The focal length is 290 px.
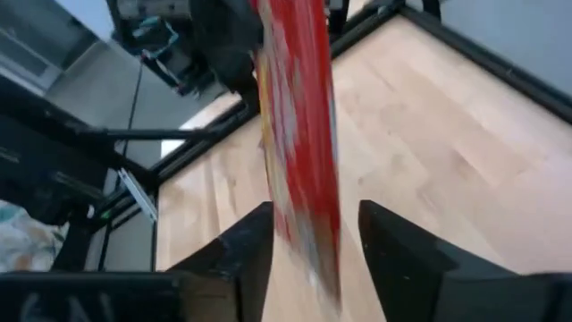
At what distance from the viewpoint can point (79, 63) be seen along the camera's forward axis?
5126 millimetres

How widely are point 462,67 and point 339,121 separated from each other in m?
0.218

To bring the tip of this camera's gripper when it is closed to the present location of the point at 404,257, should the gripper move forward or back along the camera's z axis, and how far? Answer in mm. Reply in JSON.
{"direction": "back", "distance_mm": 38}

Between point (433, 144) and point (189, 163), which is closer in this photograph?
point (433, 144)

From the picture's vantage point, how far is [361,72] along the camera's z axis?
585 mm

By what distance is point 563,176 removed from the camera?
32.3 cm

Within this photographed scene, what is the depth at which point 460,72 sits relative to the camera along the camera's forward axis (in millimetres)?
463

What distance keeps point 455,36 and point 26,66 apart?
620.2cm

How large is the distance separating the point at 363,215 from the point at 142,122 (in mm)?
3543

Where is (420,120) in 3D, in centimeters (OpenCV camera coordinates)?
(21.3, -6.9, 45.8)

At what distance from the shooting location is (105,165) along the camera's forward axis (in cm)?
68.0

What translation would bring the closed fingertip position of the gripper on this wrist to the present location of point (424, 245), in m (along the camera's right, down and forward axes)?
(0.022, 0.001, -0.040)

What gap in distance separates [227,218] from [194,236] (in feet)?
0.295

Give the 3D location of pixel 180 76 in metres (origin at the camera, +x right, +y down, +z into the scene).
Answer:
(-1.026, -0.836, 2.760)

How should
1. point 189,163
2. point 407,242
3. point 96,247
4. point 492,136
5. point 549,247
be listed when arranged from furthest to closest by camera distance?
point 96,247, point 189,163, point 492,136, point 549,247, point 407,242

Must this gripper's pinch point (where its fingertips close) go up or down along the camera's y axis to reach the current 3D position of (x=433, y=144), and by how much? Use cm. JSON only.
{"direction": "up", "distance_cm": 4.7}

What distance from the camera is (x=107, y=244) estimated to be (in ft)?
7.896

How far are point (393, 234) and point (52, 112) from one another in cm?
72.5

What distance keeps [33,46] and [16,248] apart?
13.405ft

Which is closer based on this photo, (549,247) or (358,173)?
(549,247)

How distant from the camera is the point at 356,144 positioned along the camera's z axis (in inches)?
19.74

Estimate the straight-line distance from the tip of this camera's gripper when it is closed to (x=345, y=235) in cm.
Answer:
33.8

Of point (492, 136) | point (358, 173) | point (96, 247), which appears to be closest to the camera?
point (492, 136)

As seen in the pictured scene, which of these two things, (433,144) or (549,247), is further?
(433,144)

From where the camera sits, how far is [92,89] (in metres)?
5.059

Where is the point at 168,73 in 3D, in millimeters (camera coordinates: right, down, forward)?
(-1119, -849, 2714)

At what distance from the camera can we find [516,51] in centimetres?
45.4
